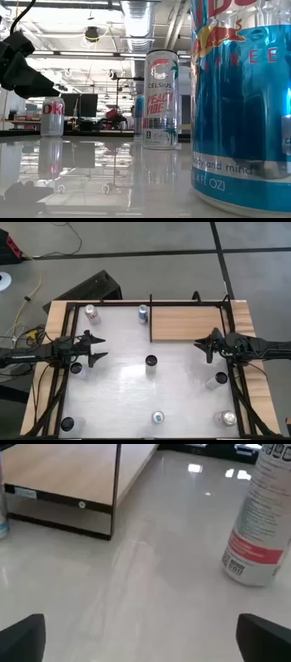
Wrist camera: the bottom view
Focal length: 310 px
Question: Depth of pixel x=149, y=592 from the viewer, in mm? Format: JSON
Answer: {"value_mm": 295}

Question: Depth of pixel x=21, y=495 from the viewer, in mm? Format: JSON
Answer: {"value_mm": 337}

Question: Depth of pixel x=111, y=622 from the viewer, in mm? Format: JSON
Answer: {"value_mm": 255}

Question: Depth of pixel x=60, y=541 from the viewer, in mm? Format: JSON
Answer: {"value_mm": 343}

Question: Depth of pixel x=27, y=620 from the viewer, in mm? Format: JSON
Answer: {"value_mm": 95}

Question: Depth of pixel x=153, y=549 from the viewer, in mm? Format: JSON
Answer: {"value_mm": 358}

